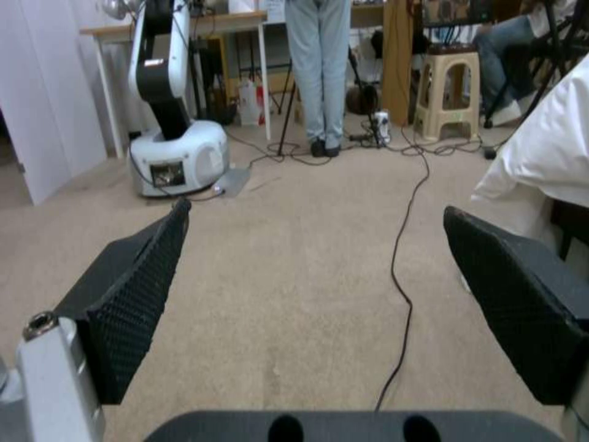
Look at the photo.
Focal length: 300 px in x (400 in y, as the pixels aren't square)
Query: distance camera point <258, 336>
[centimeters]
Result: Its depth is about 79.8 cm.
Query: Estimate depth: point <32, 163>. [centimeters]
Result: Its depth is about 166.6 cm.
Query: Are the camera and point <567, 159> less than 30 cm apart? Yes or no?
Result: no
